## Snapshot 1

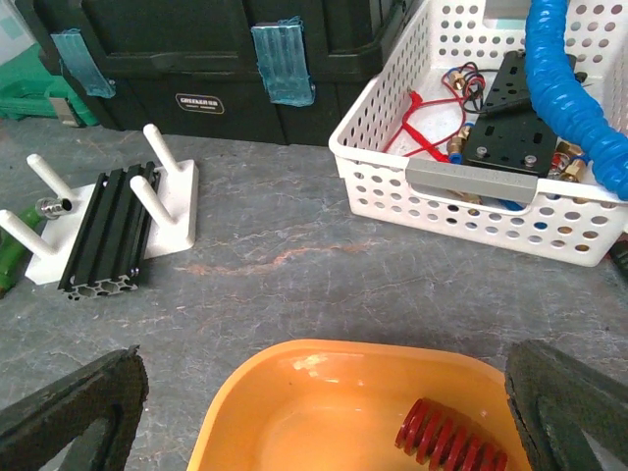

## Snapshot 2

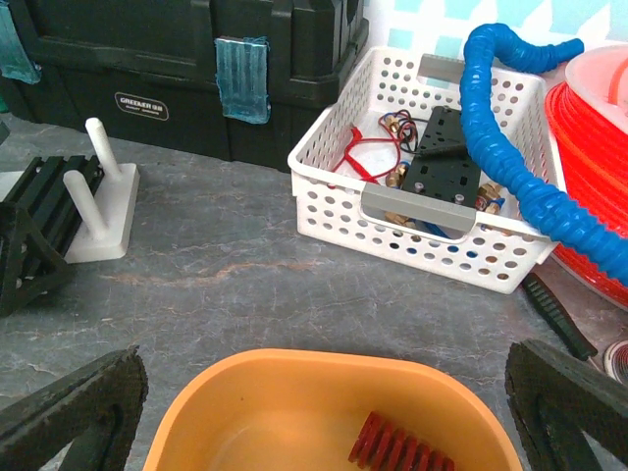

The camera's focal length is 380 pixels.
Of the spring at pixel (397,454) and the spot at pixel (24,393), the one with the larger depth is the spot at pixel (24,393).
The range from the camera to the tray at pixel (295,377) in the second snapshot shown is 20.3 centimeters.
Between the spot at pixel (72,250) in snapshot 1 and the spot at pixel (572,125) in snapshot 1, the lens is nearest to the spot at pixel (572,125) in snapshot 1.
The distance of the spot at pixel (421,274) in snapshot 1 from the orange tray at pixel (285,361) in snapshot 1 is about 13.6 centimeters.
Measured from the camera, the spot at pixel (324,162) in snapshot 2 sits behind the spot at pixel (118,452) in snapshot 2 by 28.7 centimeters.
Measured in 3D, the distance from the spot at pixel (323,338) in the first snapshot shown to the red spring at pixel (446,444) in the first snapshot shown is 10.5 centimeters.
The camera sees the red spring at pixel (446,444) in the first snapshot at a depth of 19.4 centimeters.
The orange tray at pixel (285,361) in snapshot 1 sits 20.6 centimeters from the camera.
